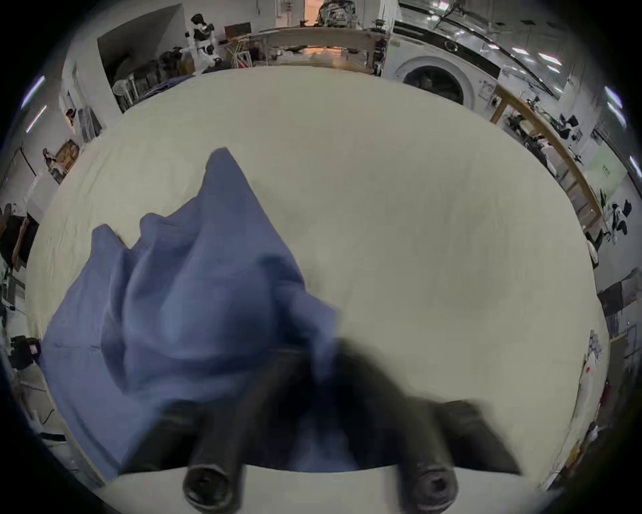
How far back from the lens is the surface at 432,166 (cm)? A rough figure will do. 20cm
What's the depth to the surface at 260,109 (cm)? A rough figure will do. 24cm
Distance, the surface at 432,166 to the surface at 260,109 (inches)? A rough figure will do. 11in
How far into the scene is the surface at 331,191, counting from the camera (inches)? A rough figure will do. 8in
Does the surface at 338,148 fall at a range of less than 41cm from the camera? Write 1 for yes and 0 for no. 1
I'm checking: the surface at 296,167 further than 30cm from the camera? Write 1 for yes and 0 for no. 0
